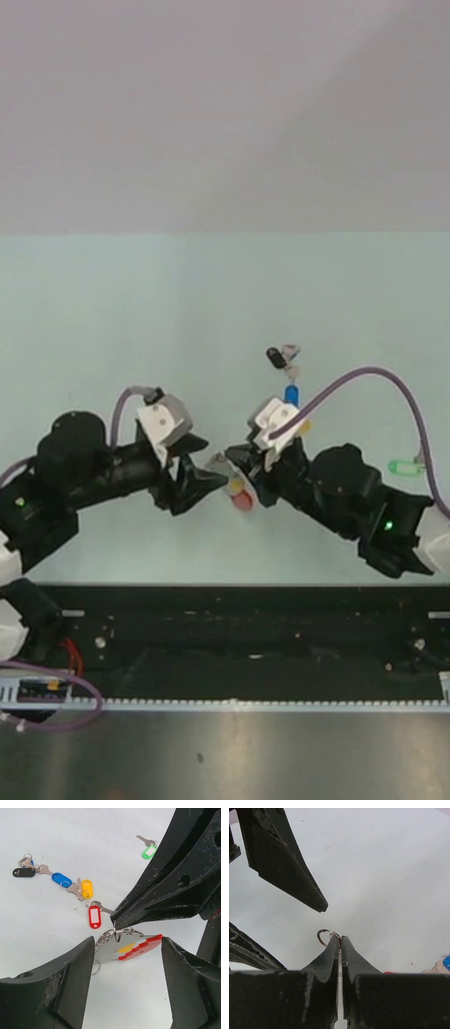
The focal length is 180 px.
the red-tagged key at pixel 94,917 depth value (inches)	13.7
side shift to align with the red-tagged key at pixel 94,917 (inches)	left 2.6
